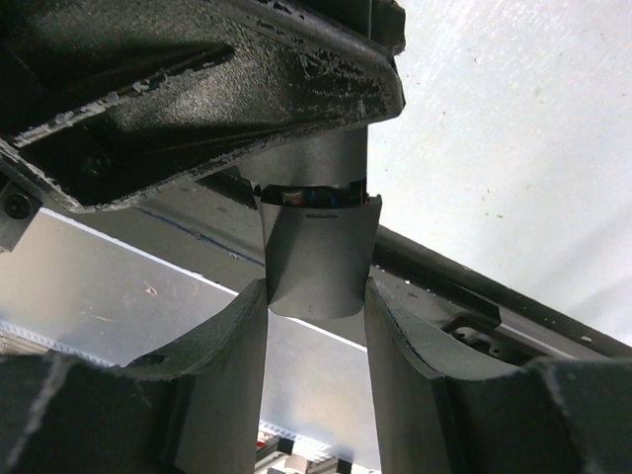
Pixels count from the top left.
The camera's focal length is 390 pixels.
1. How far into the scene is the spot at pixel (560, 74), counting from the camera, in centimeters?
Estimated at 20.5 centimeters.
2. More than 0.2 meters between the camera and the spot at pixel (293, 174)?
no
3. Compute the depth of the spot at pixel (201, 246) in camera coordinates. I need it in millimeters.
363 millimeters.
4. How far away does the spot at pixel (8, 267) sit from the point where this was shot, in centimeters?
Roughly 48.2 centimeters from the viewpoint.
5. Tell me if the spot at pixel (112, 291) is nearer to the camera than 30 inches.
yes
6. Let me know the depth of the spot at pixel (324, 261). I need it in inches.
Looks like 5.1 inches.
